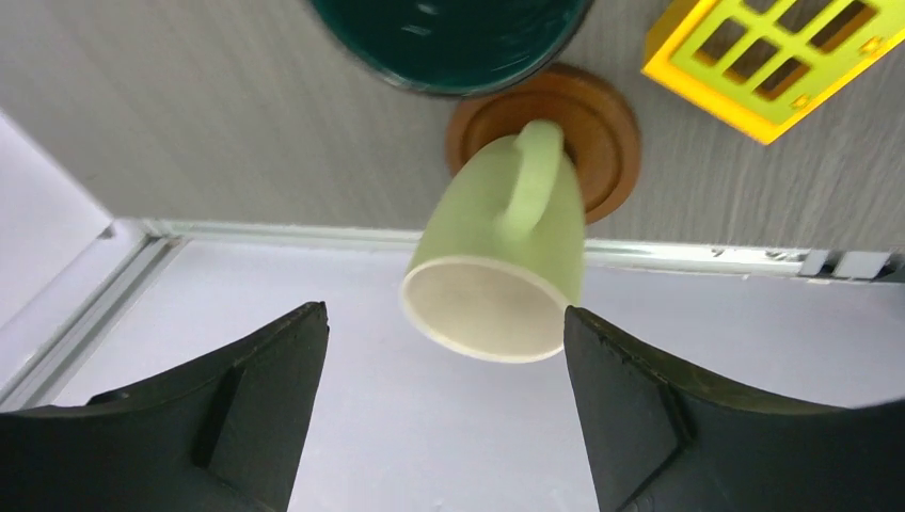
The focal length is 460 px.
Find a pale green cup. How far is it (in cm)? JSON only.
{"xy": [491, 285], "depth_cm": 22.3}
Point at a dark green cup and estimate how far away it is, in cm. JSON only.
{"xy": [444, 47], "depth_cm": 15.1}
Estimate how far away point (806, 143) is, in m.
0.221
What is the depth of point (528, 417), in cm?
32.5
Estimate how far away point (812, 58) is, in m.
0.163
